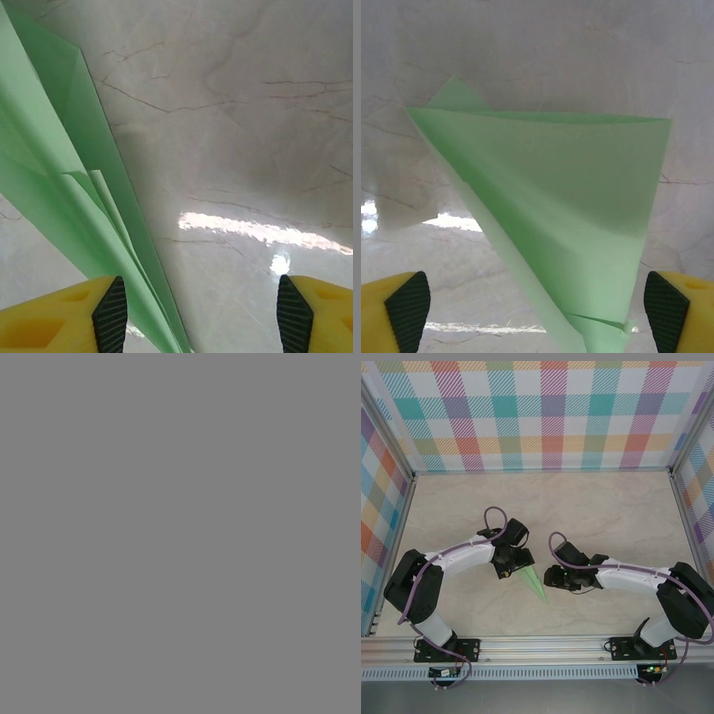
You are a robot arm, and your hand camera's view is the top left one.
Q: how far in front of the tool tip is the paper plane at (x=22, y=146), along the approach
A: about 3 in
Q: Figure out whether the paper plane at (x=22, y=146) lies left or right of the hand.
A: left
